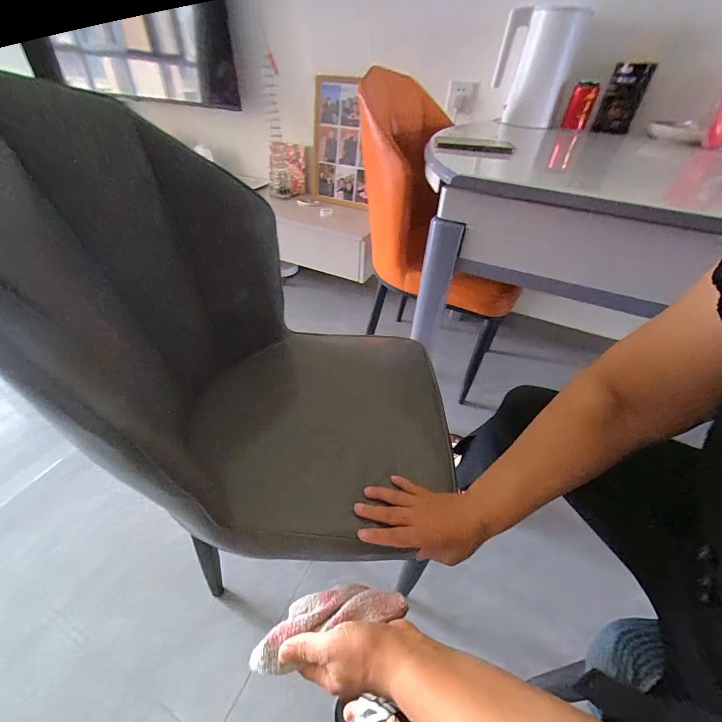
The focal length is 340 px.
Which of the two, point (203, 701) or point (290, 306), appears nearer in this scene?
point (203, 701)

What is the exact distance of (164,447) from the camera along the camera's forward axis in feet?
2.084

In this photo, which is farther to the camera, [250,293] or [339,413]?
[339,413]

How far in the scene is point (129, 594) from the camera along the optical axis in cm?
82.5

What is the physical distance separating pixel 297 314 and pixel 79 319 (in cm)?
111.0

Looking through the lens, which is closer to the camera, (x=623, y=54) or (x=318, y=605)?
(x=318, y=605)

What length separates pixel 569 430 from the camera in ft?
1.181

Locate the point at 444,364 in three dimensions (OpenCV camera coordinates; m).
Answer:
(0.401, 0.018, 1.622)

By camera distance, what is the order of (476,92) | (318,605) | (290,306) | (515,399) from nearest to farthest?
(318,605) < (515,399) < (476,92) < (290,306)

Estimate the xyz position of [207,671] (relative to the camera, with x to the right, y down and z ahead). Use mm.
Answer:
(-317, 640, 700)

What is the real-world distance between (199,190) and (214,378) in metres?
0.340

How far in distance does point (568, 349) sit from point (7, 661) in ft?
6.589

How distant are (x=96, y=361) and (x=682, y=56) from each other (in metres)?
1.613

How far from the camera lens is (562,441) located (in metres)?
0.364

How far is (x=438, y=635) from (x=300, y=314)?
130.5cm

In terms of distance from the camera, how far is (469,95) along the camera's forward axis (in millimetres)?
1217

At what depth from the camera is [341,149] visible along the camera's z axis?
1489mm

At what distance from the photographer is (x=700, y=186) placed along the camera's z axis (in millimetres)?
920

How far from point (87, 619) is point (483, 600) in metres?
0.919

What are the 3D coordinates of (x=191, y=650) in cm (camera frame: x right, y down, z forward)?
(-36.8, 62.9, 73.9)

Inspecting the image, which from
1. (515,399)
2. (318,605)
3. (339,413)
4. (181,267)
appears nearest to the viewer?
(318,605)

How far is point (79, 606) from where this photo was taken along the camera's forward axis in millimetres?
791

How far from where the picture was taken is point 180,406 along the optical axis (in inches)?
25.64
